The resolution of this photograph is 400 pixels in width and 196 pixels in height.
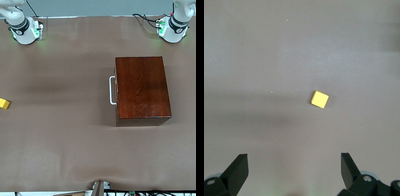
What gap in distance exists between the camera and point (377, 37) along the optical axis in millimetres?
584

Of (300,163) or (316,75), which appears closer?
(316,75)

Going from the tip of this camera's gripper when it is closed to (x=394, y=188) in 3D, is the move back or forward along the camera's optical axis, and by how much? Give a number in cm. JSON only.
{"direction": "back", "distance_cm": 7.0}

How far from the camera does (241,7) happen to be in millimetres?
583

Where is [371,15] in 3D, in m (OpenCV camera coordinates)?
(0.255, -0.303, 0.573)

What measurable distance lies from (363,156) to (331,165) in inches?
5.50

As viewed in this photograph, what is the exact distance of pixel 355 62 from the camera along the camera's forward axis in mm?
600

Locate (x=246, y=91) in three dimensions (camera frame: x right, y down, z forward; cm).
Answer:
(-21.9, -2.5, 63.0)

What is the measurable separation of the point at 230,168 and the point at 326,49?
0.552 m

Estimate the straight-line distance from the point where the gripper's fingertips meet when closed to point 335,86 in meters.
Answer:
0.486

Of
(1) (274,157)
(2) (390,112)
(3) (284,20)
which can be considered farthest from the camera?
(1) (274,157)

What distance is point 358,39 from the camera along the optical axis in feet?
1.927

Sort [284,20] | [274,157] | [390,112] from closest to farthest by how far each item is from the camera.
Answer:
[284,20]
[390,112]
[274,157]

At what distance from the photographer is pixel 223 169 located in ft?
2.252

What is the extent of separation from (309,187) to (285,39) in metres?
0.627

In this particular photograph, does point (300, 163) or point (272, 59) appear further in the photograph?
point (300, 163)

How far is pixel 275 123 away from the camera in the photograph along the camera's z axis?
0.647 m

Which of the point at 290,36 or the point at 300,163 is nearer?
the point at 290,36

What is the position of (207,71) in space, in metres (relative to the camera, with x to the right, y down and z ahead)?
(-0.369, -0.102, 0.623)

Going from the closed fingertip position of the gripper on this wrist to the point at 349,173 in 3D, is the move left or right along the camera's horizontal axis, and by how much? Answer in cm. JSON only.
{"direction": "right", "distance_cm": 4.4}

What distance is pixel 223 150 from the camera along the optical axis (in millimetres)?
673

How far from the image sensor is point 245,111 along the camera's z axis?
643 millimetres

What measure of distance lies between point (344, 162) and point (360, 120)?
53.5cm

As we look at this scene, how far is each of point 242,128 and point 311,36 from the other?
46.1 cm

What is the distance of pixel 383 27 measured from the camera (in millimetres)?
578

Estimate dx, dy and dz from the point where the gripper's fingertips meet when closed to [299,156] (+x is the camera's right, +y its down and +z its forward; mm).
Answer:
(-3, 189, 503)

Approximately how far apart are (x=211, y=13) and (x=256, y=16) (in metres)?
0.167
